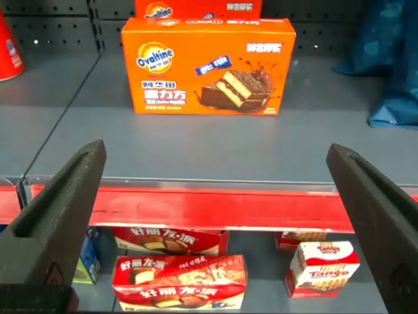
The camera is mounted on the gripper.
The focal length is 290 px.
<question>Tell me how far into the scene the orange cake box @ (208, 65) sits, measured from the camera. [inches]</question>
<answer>I'd estimate 13.1 in.</answer>
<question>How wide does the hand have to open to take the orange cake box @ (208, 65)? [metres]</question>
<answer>Approximately 0.108 m.</answer>
